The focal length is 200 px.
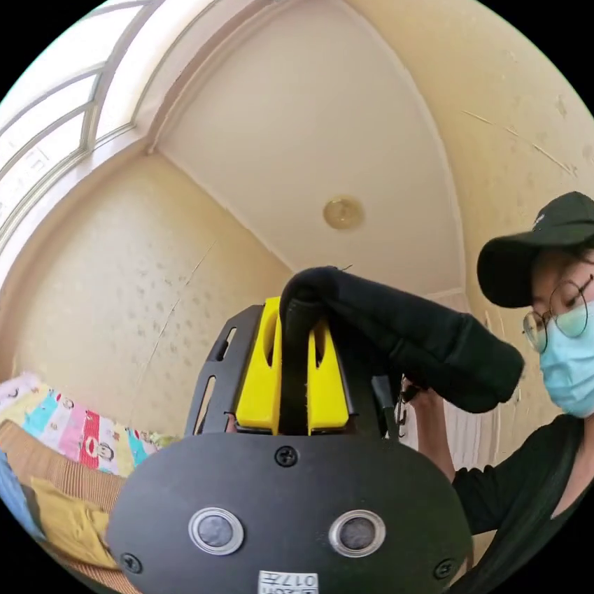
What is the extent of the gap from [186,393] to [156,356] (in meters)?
0.41

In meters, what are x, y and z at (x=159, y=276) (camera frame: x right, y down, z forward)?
(-1.247, -0.197, 1.526)

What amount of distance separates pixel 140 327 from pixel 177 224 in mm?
1100

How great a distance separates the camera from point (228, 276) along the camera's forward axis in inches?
82.29

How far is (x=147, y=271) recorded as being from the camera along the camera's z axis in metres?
1.45

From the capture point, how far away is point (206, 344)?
170.7cm

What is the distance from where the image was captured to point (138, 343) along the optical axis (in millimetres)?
1249

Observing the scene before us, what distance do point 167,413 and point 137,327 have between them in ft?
2.43

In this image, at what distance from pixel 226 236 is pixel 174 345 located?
4.418 ft

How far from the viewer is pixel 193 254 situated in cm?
183.5

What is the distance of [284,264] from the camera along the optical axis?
109.56 inches

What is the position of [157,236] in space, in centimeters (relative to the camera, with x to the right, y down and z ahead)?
(-135.1, -58.8, 157.6)

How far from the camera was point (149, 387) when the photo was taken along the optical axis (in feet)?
3.95

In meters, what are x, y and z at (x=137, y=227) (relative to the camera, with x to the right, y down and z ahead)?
(-1.504, -0.670, 1.433)

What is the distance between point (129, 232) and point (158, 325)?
35.99 inches

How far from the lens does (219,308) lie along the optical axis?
75.45 inches

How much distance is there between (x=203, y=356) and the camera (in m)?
1.65
